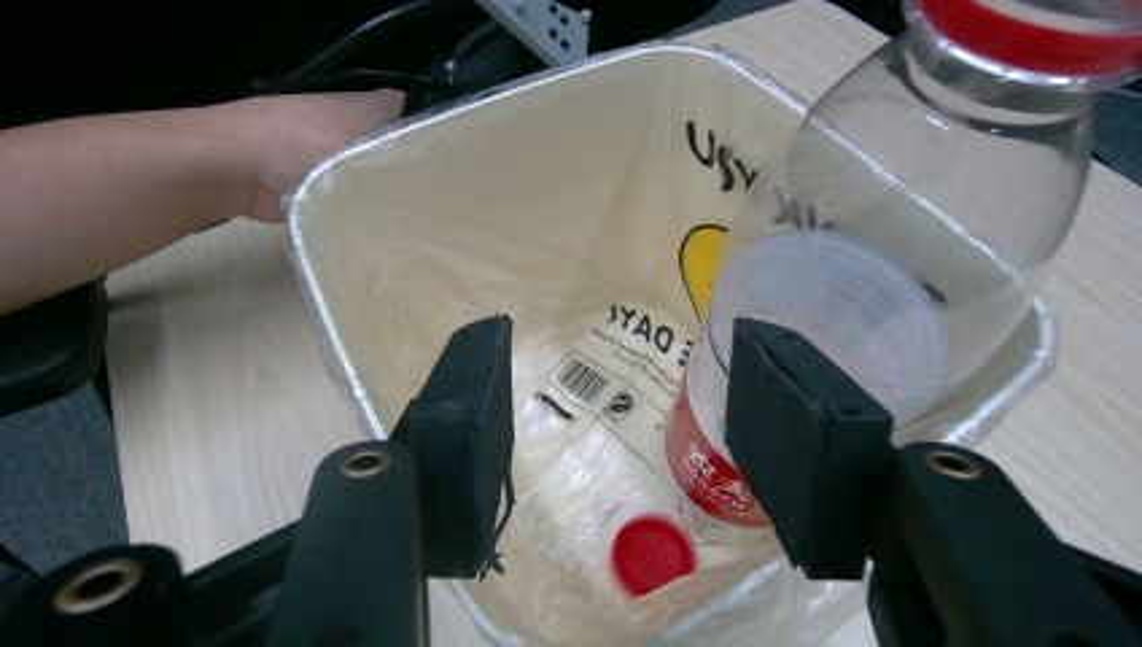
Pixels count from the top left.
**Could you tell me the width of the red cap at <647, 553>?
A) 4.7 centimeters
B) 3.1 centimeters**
B

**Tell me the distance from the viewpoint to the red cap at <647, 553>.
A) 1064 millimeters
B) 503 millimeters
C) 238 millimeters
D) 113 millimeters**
C

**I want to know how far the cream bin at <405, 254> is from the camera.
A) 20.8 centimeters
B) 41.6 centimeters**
A

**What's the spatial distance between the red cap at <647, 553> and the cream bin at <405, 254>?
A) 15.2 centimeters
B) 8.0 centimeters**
A

